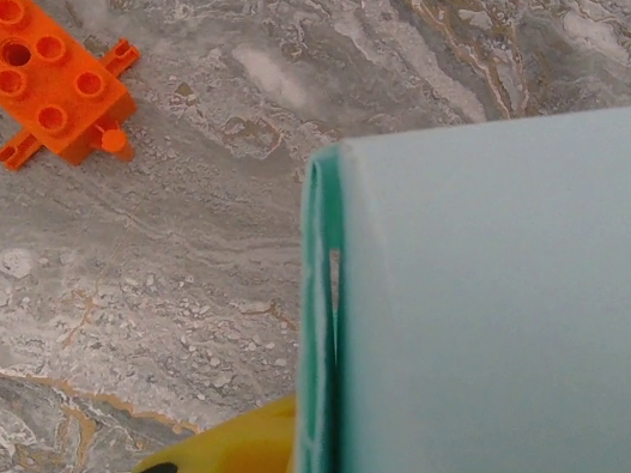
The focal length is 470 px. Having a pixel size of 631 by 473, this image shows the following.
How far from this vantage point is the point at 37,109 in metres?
0.153

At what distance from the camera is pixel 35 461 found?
16.3 centimetres

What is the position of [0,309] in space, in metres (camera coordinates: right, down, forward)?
(-0.108, 0.025, 0.165)

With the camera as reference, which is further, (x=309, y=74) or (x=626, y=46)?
(x=626, y=46)

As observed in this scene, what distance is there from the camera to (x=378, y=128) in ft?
0.638

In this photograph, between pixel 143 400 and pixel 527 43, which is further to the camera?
pixel 527 43

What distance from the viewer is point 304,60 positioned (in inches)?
7.50

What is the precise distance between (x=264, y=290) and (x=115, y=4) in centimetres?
12.1

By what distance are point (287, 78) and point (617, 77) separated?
0.160 meters

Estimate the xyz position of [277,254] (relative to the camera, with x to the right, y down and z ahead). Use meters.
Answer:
(-0.015, 0.007, 0.183)

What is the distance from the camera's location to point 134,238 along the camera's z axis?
17.4 cm

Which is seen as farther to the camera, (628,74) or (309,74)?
(628,74)

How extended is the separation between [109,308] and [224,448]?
0.119m

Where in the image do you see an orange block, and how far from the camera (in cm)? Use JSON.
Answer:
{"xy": [36, 65], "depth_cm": 15.3}

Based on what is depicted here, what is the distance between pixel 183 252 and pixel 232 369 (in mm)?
48

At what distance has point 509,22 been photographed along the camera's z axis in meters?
0.210

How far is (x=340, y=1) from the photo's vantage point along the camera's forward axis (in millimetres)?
195

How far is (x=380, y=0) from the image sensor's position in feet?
0.651
